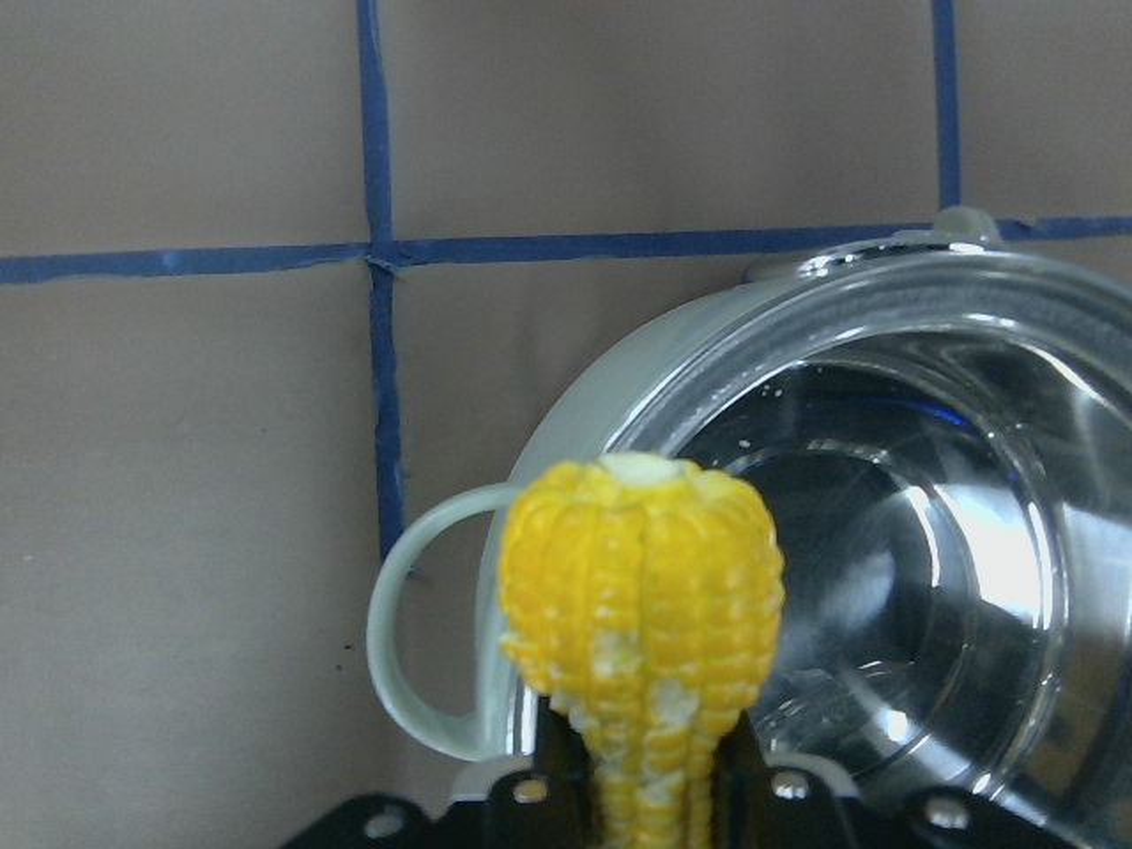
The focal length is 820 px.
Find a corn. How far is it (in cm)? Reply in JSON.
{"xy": [642, 561], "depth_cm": 13.2}
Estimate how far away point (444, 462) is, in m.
0.330
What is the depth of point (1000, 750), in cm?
31.2
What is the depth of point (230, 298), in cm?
31.6
